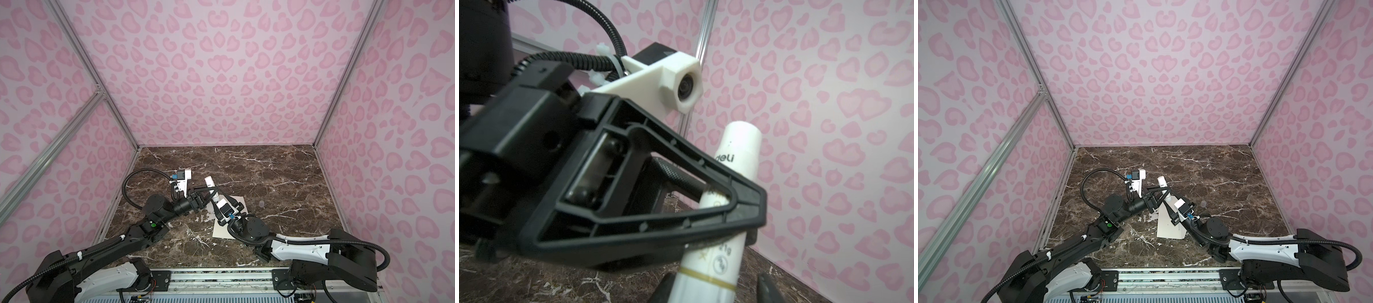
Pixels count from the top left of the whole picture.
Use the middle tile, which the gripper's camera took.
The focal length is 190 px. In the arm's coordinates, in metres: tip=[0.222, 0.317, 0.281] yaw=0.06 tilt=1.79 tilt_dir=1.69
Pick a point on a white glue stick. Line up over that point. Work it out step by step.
White glue stick: pixel (710, 264)
Spot straight below the gripper: (713, 270)
Offset right in the picture: about -0.005 m
Offset up in the picture: about -0.018 m (as if seen from straight overhead; perspective puts the point's pixel above the landing spot)
Picture right, in the arm's axes = (cos(yaw), sin(yaw)) = (cos(0.06), sin(0.06)) = (0.998, 0.060)
Picture up, in the arm's axes = (-sin(yaw), cos(yaw)) = (-0.060, 0.998)
Move = offset right * picture right + offset up * picture up = -0.005 * (0.998, 0.060) + (-0.018) * (-0.060, 0.998) = (-0.004, -0.018) m
Target = tip + move = (0.222, 0.317) + (-0.004, -0.018) = (0.218, 0.299) m
Distance to move = sqrt((-0.004)^2 + (-0.018)^2) = 0.018 m
Lined up already (within 0.02 m)? 0.018 < 0.02, so yes
